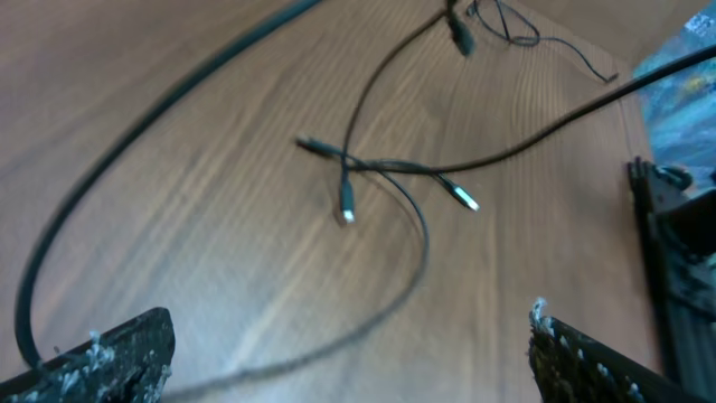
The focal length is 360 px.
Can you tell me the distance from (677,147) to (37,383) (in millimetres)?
1203

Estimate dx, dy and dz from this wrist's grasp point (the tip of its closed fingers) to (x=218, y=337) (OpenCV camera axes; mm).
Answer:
(-95, 58, 151)

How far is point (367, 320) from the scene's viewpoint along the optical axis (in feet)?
0.94

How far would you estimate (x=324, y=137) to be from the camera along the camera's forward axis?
38.1cm

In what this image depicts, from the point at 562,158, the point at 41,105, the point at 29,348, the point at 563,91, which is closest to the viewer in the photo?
the point at 29,348

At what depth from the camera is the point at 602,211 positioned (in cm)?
47.1

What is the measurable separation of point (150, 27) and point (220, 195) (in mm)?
227

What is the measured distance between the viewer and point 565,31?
78.7cm

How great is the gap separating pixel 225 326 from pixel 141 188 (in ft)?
0.43

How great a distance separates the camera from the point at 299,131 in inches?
14.69

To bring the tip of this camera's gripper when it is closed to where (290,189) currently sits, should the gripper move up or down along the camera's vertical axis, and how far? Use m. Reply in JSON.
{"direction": "up", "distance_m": 0.045}

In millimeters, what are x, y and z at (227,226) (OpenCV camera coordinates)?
(-106, 20, 292)

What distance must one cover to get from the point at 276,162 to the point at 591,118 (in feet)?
1.78

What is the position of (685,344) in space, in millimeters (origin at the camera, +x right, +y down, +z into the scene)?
(329, 143, 363)

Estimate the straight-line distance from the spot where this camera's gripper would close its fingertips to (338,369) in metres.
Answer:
0.19

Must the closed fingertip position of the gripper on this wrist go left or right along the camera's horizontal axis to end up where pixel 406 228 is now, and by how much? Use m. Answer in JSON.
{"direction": "right", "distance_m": 0.046}

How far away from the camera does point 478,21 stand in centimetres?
66.6

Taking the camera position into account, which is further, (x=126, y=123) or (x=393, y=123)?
(x=393, y=123)

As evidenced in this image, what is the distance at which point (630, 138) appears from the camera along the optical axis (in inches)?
24.01

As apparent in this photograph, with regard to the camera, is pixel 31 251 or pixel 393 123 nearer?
pixel 31 251

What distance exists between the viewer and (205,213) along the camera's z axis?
0.957 feet

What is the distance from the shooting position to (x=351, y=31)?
50.9 centimetres

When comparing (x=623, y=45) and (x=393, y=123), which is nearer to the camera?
(x=393, y=123)

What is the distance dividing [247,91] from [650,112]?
0.95m

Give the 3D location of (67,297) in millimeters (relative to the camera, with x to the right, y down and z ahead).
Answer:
(-187, 61, 230)

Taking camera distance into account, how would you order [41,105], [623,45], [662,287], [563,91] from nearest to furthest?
1. [41,105]
2. [662,287]
3. [563,91]
4. [623,45]

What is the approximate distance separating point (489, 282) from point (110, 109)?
378mm
